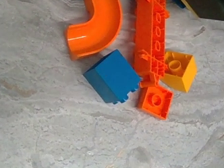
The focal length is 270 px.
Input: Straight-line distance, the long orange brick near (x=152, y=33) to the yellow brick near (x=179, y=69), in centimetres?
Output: 5.0 cm
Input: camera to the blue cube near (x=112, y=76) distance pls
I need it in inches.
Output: 9.7 in
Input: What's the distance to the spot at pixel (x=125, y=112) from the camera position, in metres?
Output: 0.280 m
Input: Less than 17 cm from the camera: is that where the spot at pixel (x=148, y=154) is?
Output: no
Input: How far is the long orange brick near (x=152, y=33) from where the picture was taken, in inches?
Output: 10.5 in
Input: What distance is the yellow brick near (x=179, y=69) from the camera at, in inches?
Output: 11.3 in
